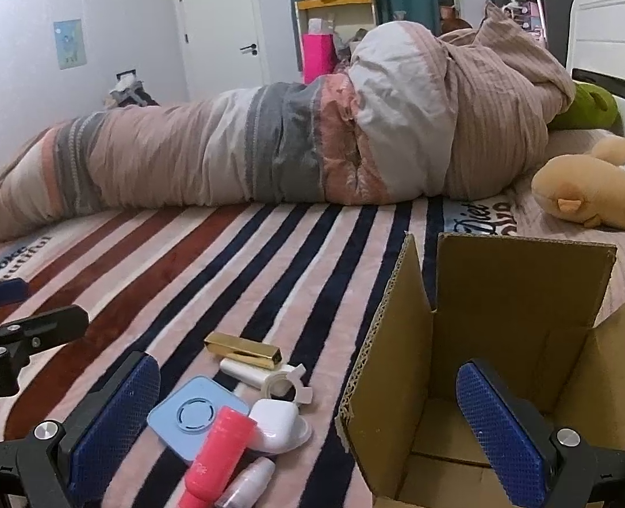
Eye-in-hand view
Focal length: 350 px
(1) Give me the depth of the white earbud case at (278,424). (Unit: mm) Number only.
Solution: 272
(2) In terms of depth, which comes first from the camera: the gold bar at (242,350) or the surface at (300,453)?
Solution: surface at (300,453)
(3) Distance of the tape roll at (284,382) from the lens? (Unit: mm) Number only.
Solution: 328
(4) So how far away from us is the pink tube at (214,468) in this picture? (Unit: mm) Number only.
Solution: 225
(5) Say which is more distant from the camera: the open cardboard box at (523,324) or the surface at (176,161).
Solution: surface at (176,161)
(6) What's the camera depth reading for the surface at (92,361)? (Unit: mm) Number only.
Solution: 378
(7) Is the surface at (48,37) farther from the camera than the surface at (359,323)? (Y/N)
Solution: Y.
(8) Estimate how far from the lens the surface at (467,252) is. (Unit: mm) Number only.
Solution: 216
